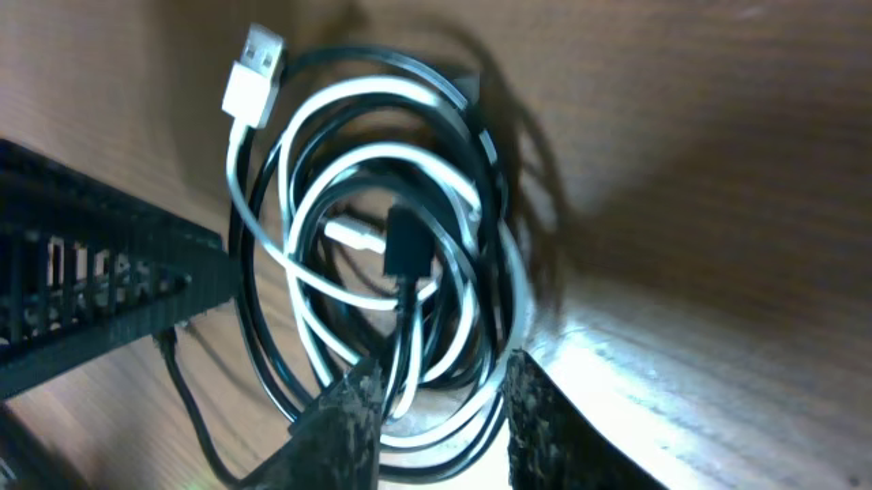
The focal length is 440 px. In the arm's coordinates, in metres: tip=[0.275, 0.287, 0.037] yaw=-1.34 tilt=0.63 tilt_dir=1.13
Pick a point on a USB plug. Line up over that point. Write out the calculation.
USB plug: at (252, 86)
Going straight down, the gripper lands at: (493, 360)
Gap right in the picture ≈ -0.086 m
Gap up in the picture ≈ 0.085 m
Picture right, in the arm's axes = (cos(yaw), sin(yaw)) = (cos(-1.34), sin(-1.34)) = (0.229, -0.973)
Picture up, in the arm's axes = (-sin(yaw), cos(yaw)) = (0.973, 0.229)
Move = gap right × picture right + gap up × picture up = -0.086 × (0.229, -0.973) + 0.085 × (0.973, 0.229) = (0.063, 0.103) m
Target = tip + move = (0.275, 0.287) + (0.063, 0.103) = (0.338, 0.390) m
Length of the move = √(0.063² + 0.103²) = 0.121 m
Lined up before moving (within 0.02 m)? 0.121 ≥ 0.02, so no
